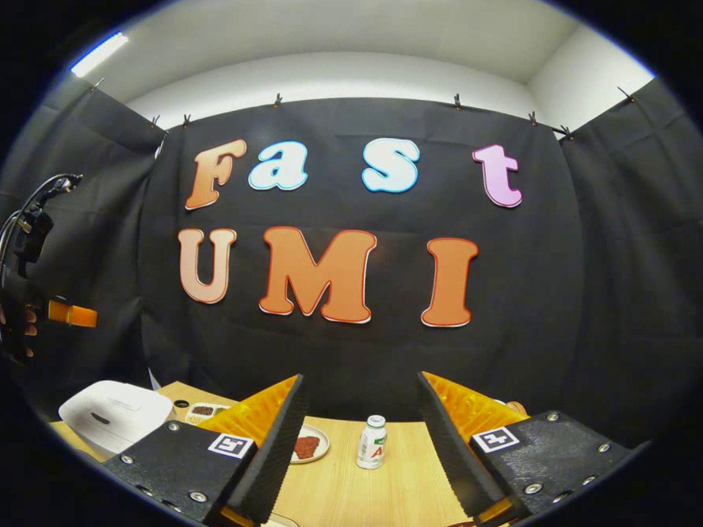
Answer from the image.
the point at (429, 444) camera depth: 19.9 in
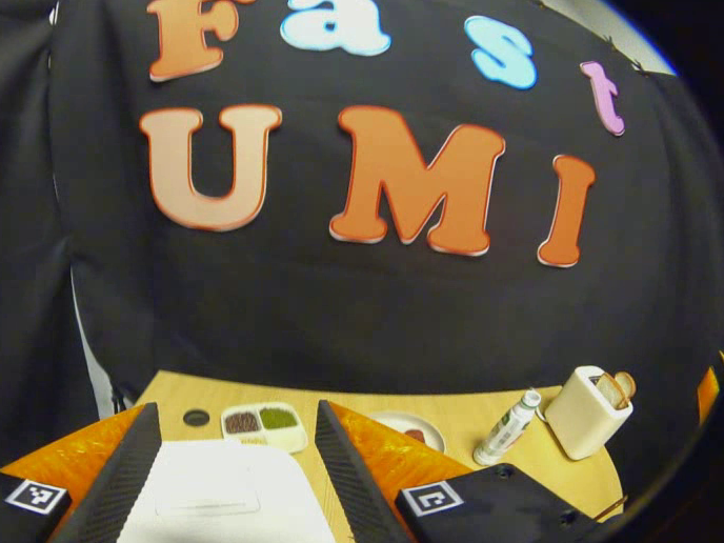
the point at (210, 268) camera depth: 26.3 in
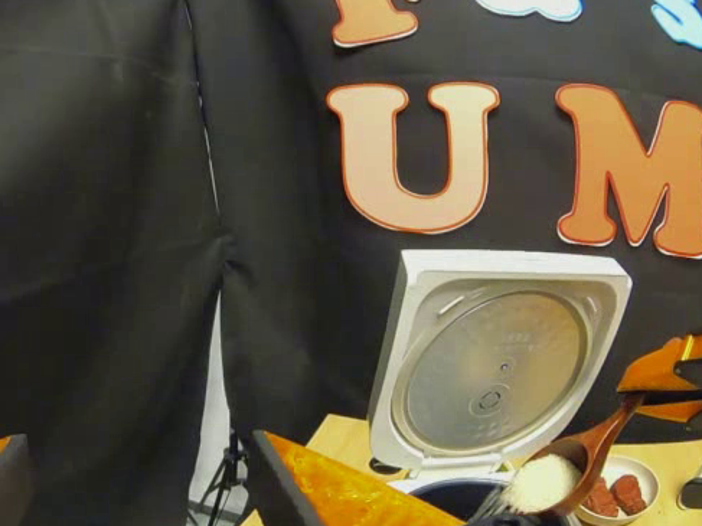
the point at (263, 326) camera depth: 41.5 in
